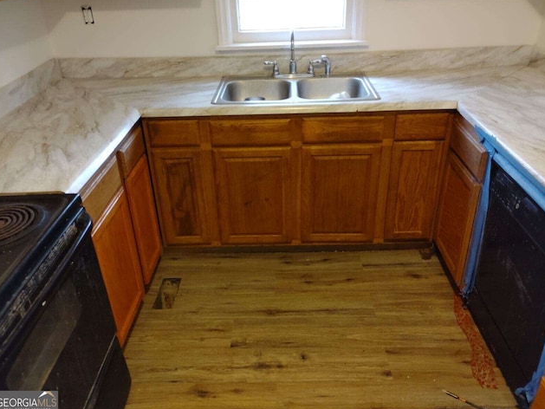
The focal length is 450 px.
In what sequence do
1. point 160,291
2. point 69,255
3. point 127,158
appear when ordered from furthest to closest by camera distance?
1. point 160,291
2. point 127,158
3. point 69,255

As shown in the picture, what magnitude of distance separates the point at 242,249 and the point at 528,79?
1803 mm

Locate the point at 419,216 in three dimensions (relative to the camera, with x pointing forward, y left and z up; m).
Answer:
(2.44, -0.80, -0.06)

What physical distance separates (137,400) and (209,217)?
994mm

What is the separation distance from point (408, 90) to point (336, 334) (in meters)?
1.25

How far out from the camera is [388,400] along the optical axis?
69.1 inches

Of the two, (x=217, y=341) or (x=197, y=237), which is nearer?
(x=217, y=341)

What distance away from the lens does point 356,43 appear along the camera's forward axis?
257cm

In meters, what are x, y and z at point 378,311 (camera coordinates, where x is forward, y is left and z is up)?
(2.18, -0.51, -0.52)

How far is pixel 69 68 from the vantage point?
262cm

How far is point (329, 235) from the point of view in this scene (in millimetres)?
2510

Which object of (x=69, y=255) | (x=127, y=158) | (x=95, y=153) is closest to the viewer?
(x=69, y=255)

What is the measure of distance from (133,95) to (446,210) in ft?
5.66

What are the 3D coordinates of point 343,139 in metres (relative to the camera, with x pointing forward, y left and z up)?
(2.22, -0.35, 0.32)

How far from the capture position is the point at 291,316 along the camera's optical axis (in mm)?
2169

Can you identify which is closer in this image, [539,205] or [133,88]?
[539,205]

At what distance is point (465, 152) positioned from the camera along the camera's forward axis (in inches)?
80.4

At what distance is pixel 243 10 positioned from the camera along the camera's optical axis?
8.57 feet

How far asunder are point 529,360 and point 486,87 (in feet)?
4.38

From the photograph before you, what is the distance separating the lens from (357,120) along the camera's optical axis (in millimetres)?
2173

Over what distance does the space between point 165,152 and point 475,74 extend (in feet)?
5.69

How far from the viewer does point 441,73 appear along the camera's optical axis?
2.52 m

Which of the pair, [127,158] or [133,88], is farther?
[133,88]
